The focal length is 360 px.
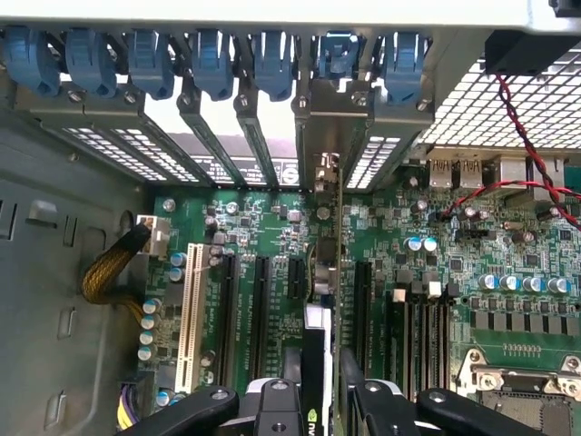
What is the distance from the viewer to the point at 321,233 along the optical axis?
8.90 inches

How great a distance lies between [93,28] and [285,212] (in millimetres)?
143

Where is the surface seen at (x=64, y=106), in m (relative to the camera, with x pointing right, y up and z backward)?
(-0.080, 0.041, -0.126)

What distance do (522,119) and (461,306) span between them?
4.45 inches

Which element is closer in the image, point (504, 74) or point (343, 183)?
point (504, 74)

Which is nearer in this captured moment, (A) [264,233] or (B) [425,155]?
(B) [425,155]

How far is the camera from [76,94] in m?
0.126

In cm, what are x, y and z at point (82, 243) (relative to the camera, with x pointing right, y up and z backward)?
(-10.2, -1.1, -17.5)

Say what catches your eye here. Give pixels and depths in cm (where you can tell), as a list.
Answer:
- motherboard (472, 246): 22.1 cm
- gpu (315, 359)

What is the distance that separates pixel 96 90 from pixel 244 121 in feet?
0.167

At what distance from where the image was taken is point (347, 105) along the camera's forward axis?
0.399ft

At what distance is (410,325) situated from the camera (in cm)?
20.8

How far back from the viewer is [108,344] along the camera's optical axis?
0.201 metres

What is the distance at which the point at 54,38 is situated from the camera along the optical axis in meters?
0.116

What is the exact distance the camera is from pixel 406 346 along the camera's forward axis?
0.209 meters

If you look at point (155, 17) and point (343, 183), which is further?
point (343, 183)

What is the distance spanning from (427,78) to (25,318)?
17.7cm

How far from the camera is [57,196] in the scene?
6.13 inches
